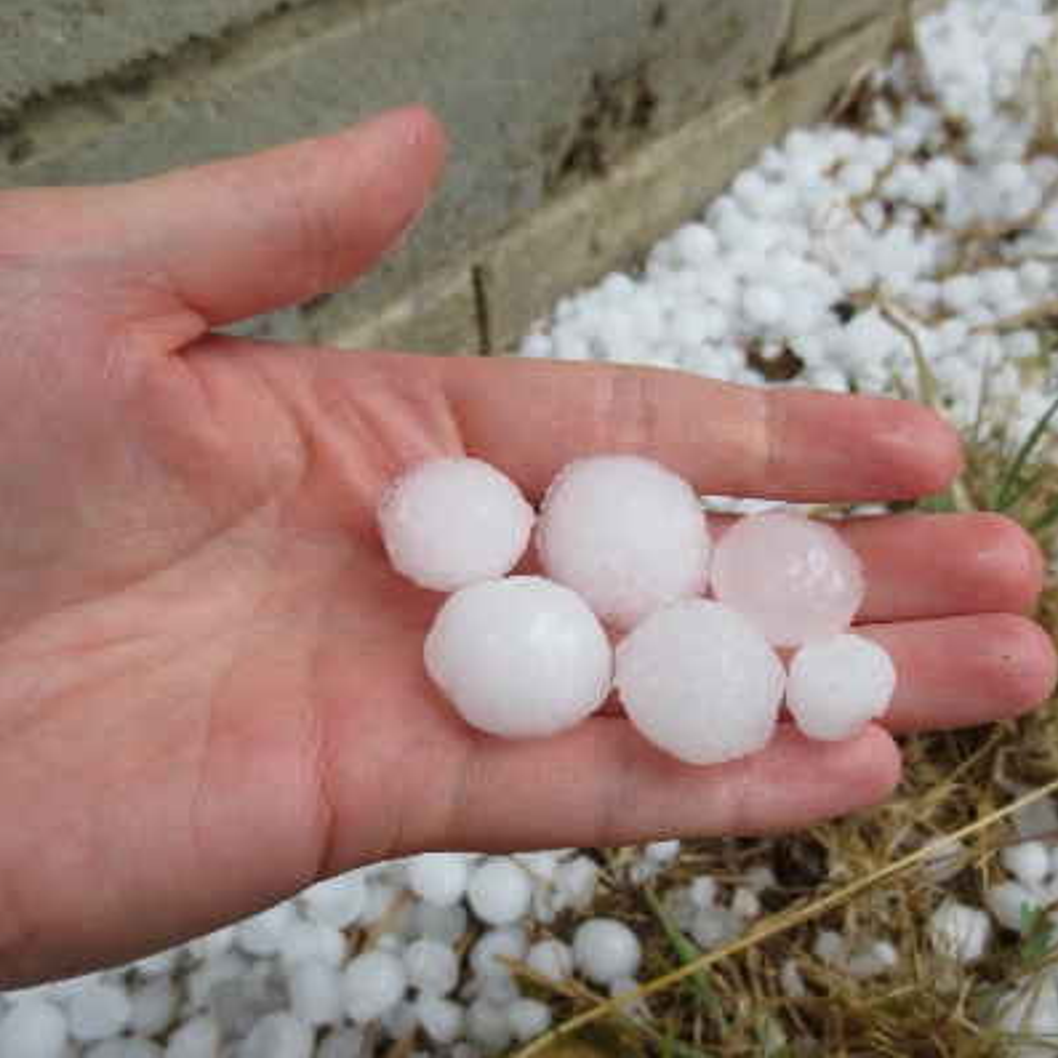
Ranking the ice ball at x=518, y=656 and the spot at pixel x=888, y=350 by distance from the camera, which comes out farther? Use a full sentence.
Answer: Of the ice ball at x=518, y=656 and the spot at pixel x=888, y=350, the more distant from the viewpoint is the spot at pixel x=888, y=350.
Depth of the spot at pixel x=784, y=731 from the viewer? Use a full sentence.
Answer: The depth of the spot at pixel x=784, y=731 is 27.4cm.
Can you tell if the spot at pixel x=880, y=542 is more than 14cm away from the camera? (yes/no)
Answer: yes
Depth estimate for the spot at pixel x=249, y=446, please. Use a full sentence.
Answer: Along the camera's viewing axis, the spot at pixel x=249, y=446 is 27.7cm out.
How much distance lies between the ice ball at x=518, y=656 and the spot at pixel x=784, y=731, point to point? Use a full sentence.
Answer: A string stretched from the ice ball at x=518, y=656 to the spot at pixel x=784, y=731 would measure 4.2cm.
